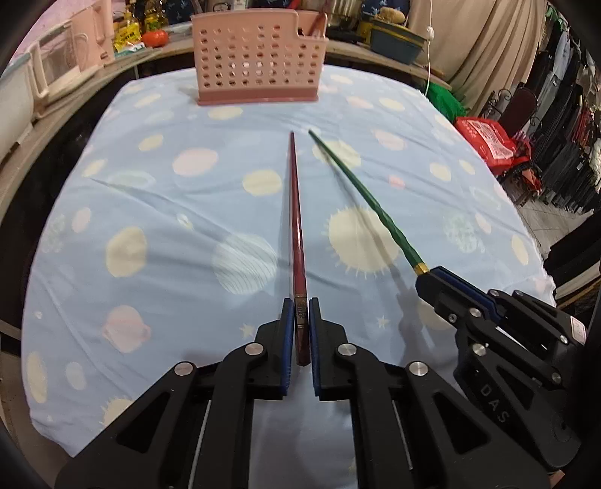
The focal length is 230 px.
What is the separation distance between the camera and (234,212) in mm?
182

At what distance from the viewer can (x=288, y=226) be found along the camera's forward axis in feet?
0.597

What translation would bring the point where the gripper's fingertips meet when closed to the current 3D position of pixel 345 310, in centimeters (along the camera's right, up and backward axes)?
(3.1, -1.1, -2.1)

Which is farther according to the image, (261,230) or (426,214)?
(426,214)

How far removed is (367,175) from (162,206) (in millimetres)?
202

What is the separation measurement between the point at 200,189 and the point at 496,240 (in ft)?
1.108

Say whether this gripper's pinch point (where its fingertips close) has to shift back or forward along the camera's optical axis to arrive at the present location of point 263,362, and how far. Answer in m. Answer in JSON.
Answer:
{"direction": "back", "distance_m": 0.055}

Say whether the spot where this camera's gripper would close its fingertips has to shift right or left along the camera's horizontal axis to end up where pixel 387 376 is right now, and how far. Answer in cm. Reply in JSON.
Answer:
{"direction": "right", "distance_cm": 2.8}

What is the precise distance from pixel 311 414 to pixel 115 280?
0.566ft

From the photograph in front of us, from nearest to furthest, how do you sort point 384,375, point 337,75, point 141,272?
point 384,375
point 141,272
point 337,75

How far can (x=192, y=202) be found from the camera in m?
0.183

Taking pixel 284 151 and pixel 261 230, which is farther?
pixel 284 151

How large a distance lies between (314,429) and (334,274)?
10.9cm

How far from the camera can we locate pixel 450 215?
0.710ft

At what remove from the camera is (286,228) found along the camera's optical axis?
0.181 metres

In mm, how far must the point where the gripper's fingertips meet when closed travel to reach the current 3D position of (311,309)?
21

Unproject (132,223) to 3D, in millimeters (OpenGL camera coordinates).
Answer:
(-148, 18, -164)

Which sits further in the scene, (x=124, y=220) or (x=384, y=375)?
(x=124, y=220)

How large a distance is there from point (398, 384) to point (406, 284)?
116mm

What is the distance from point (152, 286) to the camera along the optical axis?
14.1cm

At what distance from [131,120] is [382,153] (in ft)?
1.231

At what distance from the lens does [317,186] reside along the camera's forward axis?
0.685ft

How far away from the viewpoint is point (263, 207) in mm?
188

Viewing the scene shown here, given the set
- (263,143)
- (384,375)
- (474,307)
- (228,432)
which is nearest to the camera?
(228,432)

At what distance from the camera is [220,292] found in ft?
0.484

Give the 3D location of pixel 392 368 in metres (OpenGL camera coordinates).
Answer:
(0.033, -0.045, -0.071)

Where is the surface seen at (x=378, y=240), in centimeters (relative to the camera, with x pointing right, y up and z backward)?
(6.5, 0.3, -18.6)
